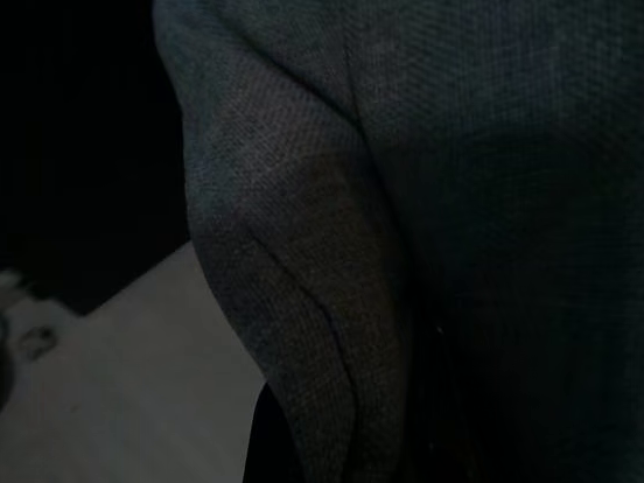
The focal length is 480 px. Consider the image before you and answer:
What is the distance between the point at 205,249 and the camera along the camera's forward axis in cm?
6.7

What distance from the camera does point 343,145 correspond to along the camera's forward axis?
0.071 m

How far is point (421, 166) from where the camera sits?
0.067 metres

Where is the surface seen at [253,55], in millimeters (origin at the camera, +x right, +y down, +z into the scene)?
(-11, -30, 76)

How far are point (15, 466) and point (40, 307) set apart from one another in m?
0.267

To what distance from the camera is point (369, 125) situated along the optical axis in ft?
0.227

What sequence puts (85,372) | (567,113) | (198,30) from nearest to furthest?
(567,113), (198,30), (85,372)

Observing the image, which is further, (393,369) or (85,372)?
(85,372)

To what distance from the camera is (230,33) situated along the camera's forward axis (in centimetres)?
7.8

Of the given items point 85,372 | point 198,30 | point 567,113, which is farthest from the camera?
point 85,372

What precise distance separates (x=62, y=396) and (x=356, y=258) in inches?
35.76

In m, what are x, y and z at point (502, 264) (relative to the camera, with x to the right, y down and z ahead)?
(0.026, 0.003, 0.067)

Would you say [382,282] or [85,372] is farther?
[85,372]

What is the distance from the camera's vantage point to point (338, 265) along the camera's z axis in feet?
0.219

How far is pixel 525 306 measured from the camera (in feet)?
0.220

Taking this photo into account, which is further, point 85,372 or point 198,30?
point 85,372

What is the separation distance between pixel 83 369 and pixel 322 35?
0.900m

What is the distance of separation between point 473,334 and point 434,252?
0.015 meters

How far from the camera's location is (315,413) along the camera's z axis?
6.2 cm

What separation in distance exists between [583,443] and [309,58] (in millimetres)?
68

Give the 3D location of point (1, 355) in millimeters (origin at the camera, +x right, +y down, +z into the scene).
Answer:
(-562, 200, 835)

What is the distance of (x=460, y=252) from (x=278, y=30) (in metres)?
0.044

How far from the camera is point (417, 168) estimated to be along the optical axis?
0.221 ft
